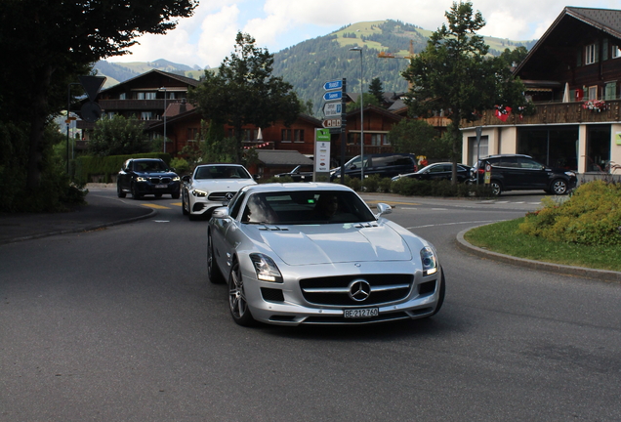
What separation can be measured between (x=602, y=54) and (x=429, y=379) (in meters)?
42.7

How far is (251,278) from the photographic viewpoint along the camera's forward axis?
20.6 feet

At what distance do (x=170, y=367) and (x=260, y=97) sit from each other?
51597 millimetres

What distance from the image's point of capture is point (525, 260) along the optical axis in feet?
35.1

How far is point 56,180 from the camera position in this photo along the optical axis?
22.4m

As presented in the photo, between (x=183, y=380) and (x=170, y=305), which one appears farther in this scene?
(x=170, y=305)

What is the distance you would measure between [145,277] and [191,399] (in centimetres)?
513

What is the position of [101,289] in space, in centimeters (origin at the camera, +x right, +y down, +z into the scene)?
(-249, 93, 860)

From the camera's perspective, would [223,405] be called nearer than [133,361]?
Yes

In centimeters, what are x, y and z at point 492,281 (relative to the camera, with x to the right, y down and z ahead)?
(236, 92, 938)

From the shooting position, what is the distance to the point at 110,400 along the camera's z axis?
454 cm

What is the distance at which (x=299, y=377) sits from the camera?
5043 millimetres

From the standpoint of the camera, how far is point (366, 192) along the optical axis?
36.4 metres

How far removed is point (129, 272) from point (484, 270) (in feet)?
16.6

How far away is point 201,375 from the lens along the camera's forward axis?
200 inches

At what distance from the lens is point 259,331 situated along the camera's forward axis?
21.1 ft

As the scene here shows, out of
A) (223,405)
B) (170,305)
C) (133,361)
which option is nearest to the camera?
(223,405)

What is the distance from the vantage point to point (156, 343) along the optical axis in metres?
6.02

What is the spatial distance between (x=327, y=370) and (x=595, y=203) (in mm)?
9037

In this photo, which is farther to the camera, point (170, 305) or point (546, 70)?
point (546, 70)

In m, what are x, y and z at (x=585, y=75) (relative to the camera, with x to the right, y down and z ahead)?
(17.12, -8.42, 45.09)

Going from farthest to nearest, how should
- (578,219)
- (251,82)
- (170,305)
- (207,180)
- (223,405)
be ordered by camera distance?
(251,82)
(207,180)
(578,219)
(170,305)
(223,405)

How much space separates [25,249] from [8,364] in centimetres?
790
